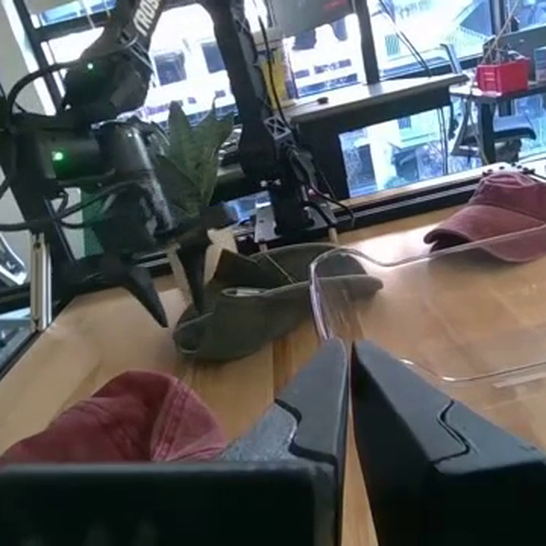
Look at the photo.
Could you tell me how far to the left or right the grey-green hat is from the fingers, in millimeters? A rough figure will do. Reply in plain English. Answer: The side-to-side move that centers the gripper on the grey-green hat is 56 mm to the left.
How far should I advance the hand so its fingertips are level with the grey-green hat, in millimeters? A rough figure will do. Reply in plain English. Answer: In the gripper's forward direction, the gap from the tips to the grey-green hat measures 361 mm.
